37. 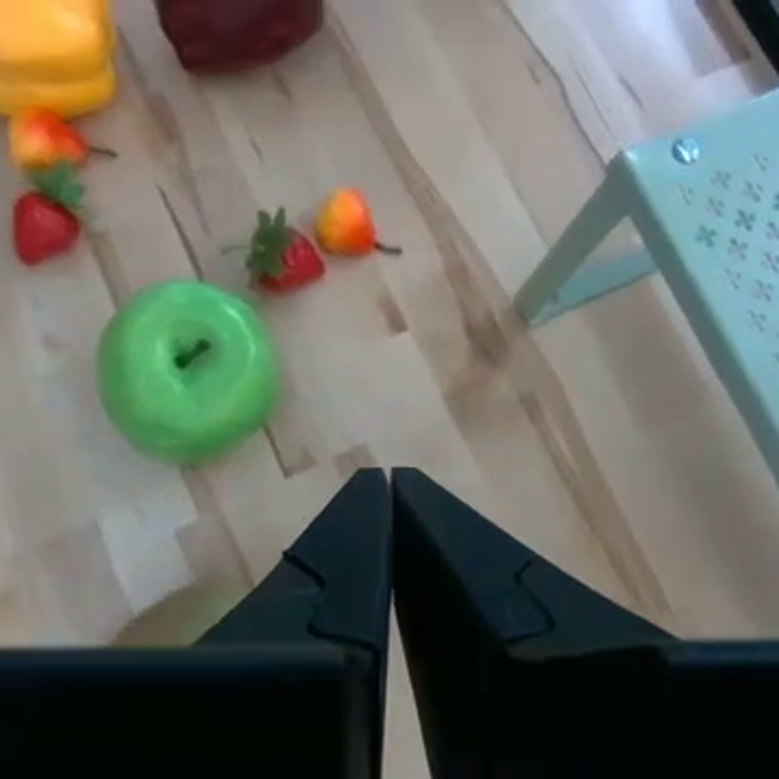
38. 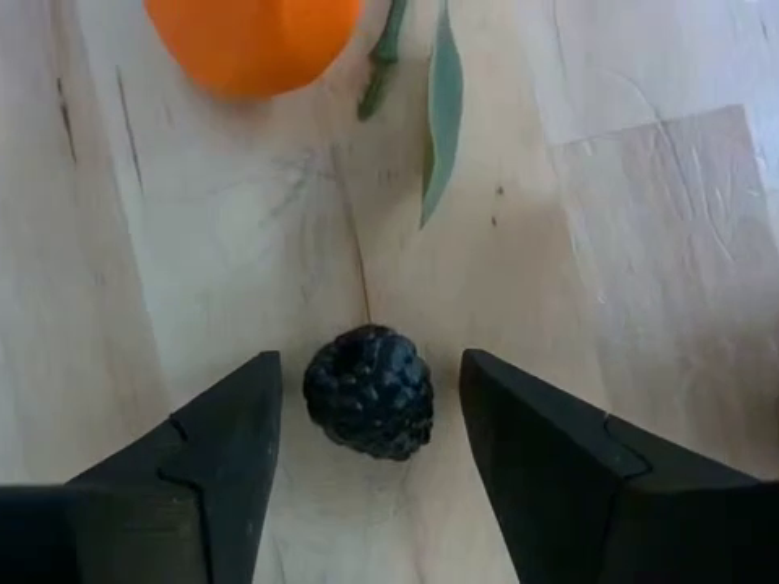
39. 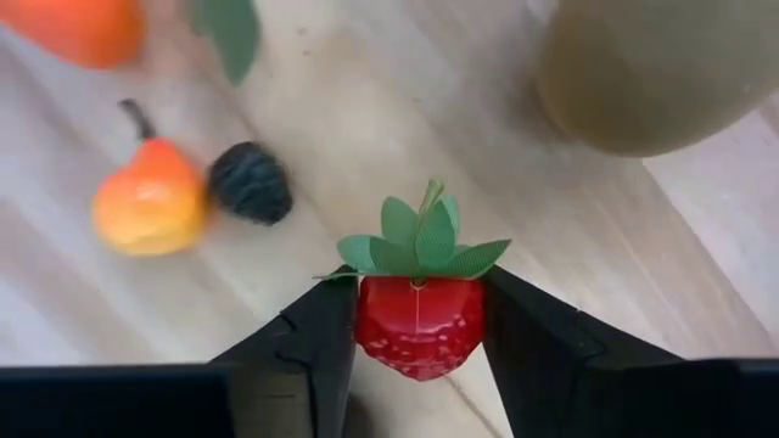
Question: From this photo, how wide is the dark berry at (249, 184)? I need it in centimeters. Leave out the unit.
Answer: 2.6

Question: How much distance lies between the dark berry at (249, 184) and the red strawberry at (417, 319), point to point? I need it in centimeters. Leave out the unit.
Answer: 6.3

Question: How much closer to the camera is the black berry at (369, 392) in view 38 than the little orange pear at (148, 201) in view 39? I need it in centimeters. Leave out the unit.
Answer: 2.2

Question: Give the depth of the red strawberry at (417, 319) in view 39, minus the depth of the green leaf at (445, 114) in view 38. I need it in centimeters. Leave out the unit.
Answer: -2.1

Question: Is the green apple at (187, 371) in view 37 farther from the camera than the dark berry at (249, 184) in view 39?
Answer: Yes.

